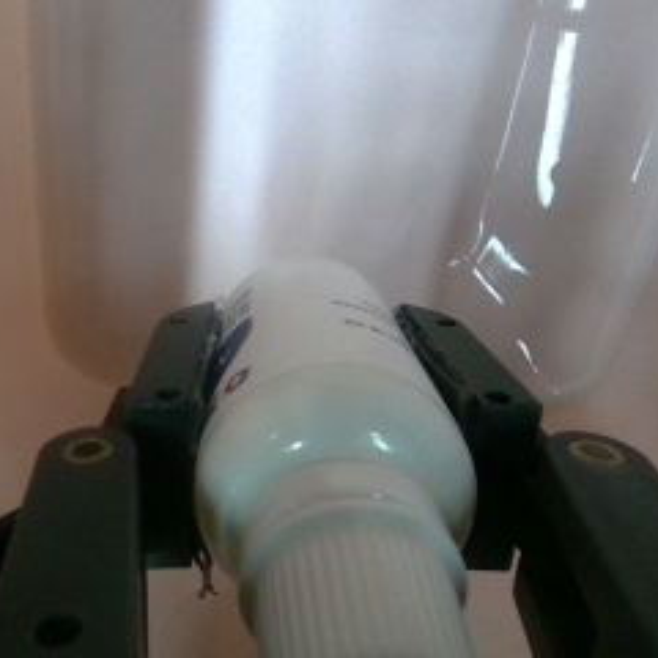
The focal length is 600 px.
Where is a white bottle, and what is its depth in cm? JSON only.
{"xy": [338, 486], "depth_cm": 6.1}
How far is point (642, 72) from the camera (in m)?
0.121
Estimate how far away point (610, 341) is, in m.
0.148
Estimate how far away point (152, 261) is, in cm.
14.2
